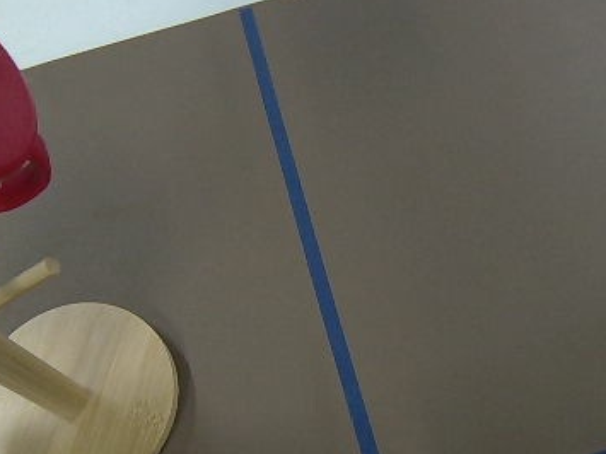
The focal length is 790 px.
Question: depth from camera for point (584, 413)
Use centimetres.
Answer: 43.5 cm.

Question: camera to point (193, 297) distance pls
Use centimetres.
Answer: 51.3 cm.

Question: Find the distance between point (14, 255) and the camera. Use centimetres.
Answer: 55.1 cm.

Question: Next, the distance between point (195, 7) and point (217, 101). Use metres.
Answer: 0.174 m.

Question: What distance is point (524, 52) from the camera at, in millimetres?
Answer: 555 mm.

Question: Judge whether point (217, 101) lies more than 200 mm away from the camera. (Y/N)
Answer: Y.

